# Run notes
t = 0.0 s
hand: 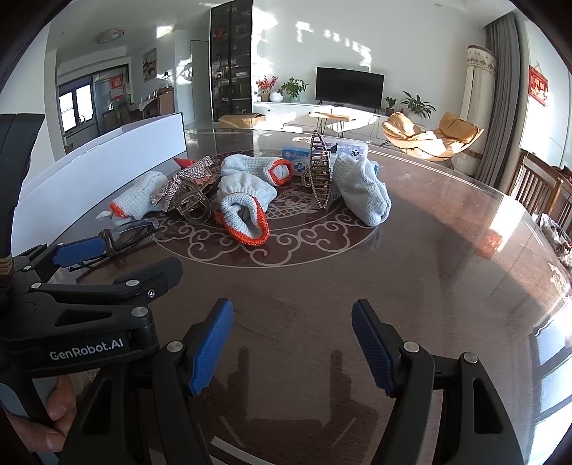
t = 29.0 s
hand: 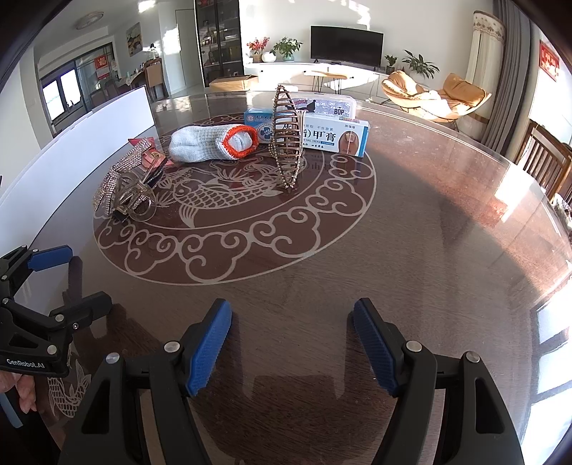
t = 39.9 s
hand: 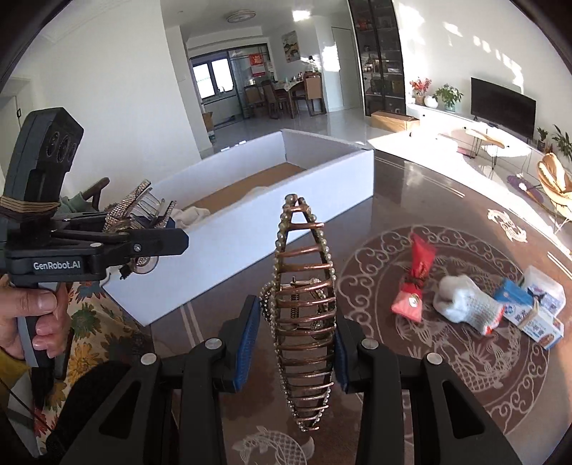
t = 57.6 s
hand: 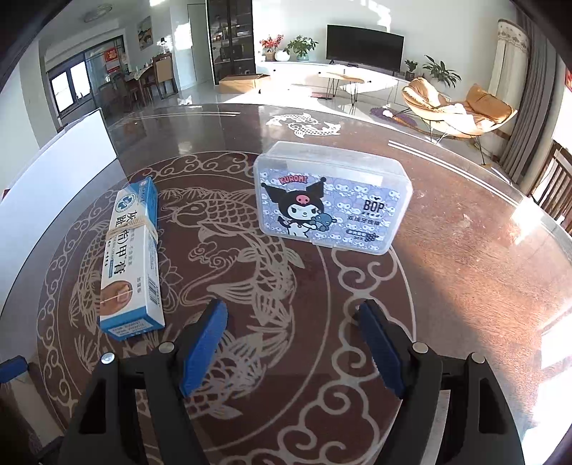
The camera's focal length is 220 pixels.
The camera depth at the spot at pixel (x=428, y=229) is 16.6 cm.
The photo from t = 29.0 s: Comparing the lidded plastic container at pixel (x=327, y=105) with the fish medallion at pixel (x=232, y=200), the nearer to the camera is the fish medallion.
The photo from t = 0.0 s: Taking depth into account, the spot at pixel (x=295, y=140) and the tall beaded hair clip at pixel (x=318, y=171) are 29.5 cm apart.
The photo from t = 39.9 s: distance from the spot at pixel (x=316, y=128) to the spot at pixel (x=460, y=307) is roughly 333.2 cm
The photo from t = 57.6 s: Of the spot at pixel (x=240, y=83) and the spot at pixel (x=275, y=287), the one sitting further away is the spot at pixel (x=240, y=83).
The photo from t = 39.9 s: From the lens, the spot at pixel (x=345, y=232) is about 32.7 cm away.
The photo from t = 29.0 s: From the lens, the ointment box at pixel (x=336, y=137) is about 22.4 cm away.
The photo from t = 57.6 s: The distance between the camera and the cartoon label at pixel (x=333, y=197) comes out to 12.2 cm.
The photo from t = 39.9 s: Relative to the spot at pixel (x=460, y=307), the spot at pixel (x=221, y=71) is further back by 356.8 cm.
